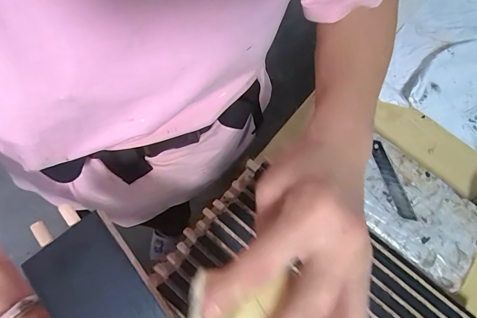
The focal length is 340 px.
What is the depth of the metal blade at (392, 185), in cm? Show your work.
Opposite edges: (373, 140), (412, 220)
Actual size ≈ 10.4 cm
Size in pixels = √((412 - 373)² + (220 - 140)²) = 89 px
Distance from the camera = focal length · actual size / size in pixels = 340 · 10.4 / 89 = 39.7 cm
